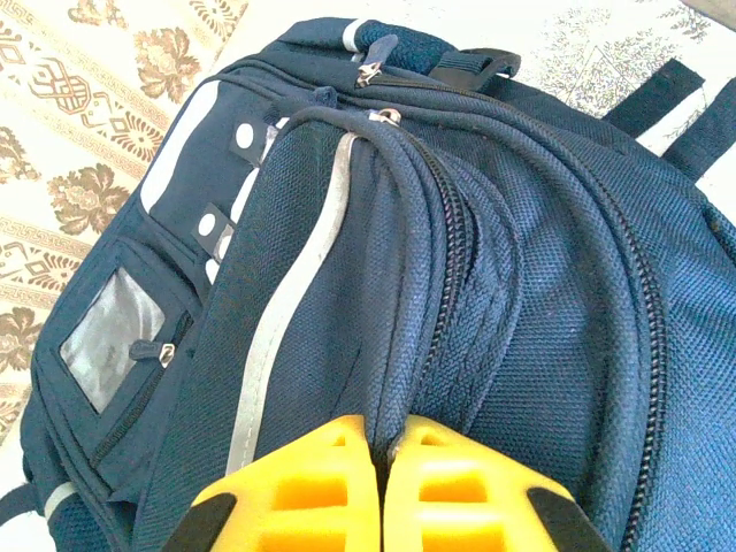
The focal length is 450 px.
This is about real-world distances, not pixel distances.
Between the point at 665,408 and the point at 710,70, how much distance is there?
0.272m

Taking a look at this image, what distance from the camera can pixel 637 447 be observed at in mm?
84

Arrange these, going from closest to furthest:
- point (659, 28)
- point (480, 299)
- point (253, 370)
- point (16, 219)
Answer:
point (480, 299)
point (253, 370)
point (659, 28)
point (16, 219)

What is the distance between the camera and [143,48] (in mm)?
380

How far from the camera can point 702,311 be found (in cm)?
9.9

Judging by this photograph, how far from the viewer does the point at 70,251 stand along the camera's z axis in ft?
1.300

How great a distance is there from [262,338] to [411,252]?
0.185 feet

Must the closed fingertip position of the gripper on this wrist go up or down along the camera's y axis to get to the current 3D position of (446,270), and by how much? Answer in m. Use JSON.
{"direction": "up", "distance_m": 0.036}

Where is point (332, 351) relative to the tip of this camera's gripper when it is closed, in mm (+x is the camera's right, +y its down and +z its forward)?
(-12, -16, 19)

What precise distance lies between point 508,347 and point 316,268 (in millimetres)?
54

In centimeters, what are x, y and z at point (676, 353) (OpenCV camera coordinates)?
(6.3, 1.6, 9.2)

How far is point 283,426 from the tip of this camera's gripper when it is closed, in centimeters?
3.4

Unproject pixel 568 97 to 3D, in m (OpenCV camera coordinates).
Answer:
(0.128, -0.117, 0.290)

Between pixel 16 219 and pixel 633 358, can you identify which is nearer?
pixel 633 358

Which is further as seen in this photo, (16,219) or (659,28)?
(16,219)

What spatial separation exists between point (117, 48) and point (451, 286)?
0.400 metres

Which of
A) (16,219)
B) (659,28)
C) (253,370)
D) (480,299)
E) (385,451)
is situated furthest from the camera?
(16,219)

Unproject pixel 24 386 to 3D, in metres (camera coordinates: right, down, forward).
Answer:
(-0.320, 0.101, 0.408)

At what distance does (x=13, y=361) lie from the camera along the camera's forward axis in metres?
0.392

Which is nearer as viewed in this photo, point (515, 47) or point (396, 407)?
point (396, 407)

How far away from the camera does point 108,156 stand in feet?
1.283

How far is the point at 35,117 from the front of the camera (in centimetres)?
33.6

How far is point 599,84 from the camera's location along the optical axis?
28.5 centimetres

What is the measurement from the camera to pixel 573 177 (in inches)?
4.16

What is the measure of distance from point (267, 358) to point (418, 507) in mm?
73

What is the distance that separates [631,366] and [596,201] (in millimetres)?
38

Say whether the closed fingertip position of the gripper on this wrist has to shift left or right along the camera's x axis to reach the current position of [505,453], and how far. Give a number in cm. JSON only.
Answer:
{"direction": "right", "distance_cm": 2.6}
